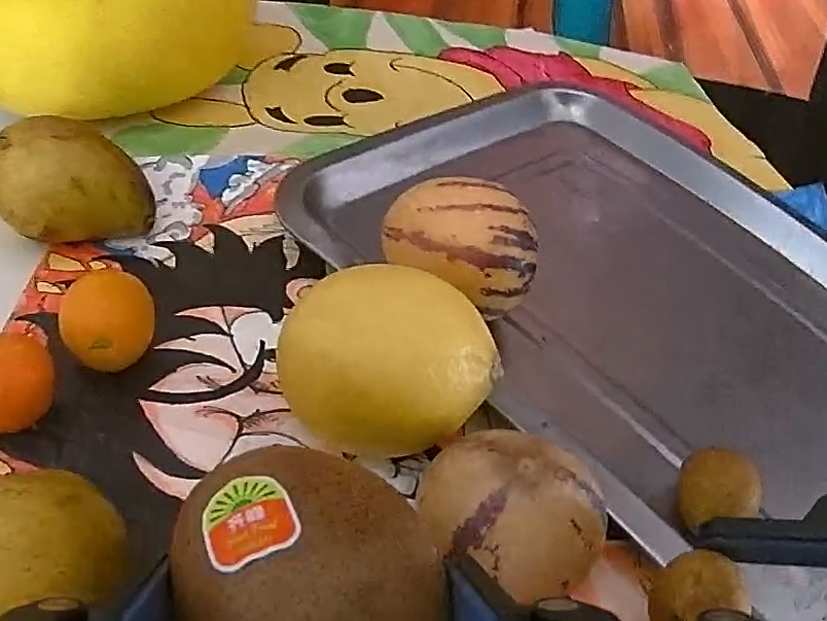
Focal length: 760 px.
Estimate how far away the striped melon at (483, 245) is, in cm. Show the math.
Physical span ≈ 5.3 cm
Edges: (396, 198), (535, 273)
Span in the image = √((535 - 396)² + (273 - 198)²) = 158 px
Distance from the camera = focal length × physical span / span in the image = 760 × 5.3 / 158 = 25.5 cm
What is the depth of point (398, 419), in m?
0.20
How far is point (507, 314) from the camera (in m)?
0.27
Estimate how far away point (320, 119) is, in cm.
39.9
